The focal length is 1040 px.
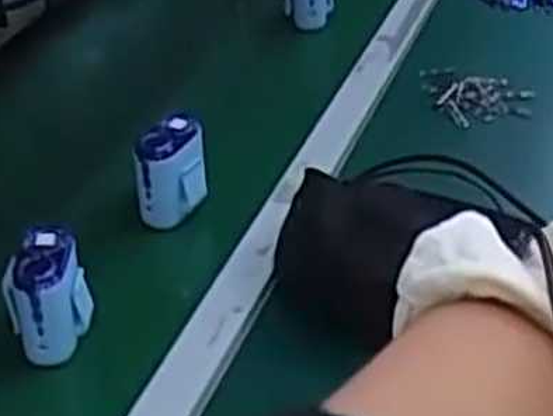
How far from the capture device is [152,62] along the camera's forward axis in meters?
1.479

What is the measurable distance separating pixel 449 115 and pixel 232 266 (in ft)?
1.091

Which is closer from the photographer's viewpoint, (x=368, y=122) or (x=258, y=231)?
(x=258, y=231)

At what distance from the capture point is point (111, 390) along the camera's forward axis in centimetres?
92.9

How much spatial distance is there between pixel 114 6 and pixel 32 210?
36.9 centimetres

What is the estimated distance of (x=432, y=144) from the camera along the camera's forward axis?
3.411 ft

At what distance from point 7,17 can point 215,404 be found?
0.607 meters

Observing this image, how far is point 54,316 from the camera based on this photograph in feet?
2.524

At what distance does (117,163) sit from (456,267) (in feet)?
2.650

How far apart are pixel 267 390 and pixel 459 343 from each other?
0.479 meters

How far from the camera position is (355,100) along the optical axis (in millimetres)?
1085

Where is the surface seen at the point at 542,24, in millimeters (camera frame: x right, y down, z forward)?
(320, -220, 1223)

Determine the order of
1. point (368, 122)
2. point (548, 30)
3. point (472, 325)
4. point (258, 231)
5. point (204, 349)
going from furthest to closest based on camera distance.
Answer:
point (548, 30), point (368, 122), point (258, 231), point (204, 349), point (472, 325)

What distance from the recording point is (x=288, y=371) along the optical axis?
0.785 meters

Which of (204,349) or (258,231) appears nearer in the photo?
(204,349)

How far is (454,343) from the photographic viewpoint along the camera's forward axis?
1.022ft

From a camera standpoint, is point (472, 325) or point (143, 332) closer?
point (472, 325)

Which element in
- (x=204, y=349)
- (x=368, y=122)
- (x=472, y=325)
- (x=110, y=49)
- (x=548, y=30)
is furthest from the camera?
(x=110, y=49)

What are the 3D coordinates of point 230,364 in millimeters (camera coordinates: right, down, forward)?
(-34, 117, 799)

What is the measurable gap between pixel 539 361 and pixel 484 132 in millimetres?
765

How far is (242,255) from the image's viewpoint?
0.873 metres

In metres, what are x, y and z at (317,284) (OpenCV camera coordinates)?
(0.032, 0.058, 0.802)

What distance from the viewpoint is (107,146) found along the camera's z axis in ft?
3.621
